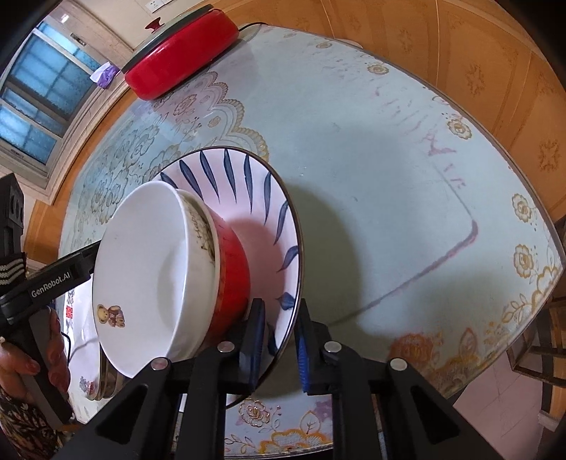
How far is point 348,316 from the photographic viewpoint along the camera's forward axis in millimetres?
131

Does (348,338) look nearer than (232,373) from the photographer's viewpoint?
No

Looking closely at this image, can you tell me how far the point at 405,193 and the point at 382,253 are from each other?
49 millimetres

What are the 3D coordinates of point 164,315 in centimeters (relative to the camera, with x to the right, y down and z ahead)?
(-8.1, 4.9, 13.4)

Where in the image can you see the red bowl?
(233, 268)

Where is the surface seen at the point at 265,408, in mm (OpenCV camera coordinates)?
(-9, 122, 130)

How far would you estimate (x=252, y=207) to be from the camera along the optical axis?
0.478 ft

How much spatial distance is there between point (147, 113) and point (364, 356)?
619 millimetres

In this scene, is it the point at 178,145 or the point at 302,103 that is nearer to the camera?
the point at 302,103

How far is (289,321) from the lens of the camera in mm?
90

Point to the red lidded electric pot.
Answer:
[180, 59]

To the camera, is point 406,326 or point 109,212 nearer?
point 406,326

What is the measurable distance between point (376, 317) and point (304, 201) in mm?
101

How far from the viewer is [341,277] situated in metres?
0.139

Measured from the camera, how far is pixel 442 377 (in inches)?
3.63

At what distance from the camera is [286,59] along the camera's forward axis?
0.245 meters

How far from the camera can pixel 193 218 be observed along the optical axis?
89mm

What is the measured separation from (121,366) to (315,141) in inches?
8.90

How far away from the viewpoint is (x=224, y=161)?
0.138 m
